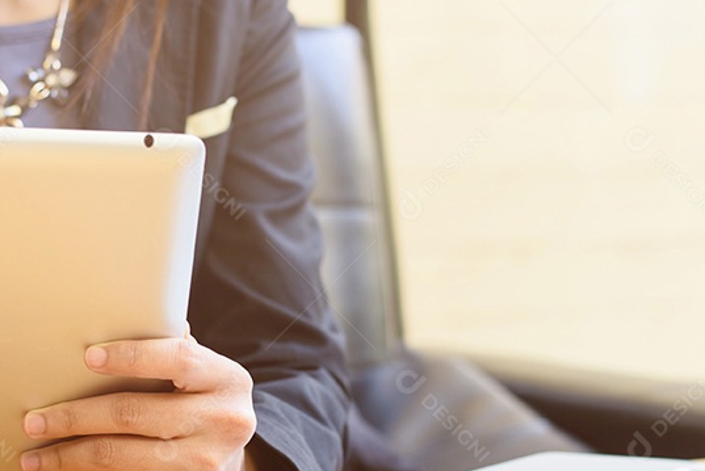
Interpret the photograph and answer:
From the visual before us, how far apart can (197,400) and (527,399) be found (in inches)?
36.3

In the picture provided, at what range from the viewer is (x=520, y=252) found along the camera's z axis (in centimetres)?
291

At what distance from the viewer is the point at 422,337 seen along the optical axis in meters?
2.92

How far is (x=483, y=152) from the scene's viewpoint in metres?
2.89

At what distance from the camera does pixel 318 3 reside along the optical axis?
115 inches

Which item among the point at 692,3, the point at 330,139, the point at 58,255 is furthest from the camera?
the point at 692,3

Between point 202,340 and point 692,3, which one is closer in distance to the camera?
point 202,340

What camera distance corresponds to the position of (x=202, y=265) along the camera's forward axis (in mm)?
1259

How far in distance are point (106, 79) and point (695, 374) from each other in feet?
5.89

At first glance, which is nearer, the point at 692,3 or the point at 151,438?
the point at 151,438

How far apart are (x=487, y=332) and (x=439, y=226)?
25cm

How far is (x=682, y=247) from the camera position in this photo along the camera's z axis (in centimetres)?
290

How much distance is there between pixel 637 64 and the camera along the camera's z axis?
273 cm

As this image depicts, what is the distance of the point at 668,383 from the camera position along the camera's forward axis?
4.78ft

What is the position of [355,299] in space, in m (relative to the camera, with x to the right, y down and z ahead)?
(0.00, 0.08, 1.72)

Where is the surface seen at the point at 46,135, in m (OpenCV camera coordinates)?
(-0.15, -0.05, 0.67)

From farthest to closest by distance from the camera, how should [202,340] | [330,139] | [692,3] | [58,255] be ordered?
[692,3], [330,139], [202,340], [58,255]

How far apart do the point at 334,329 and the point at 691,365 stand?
1776 millimetres

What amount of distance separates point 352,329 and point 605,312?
4.37ft

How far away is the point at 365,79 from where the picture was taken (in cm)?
178

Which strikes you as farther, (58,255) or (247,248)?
(247,248)

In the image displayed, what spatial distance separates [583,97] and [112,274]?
2.25 m

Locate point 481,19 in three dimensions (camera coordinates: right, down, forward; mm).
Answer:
(274, -462, 2907)
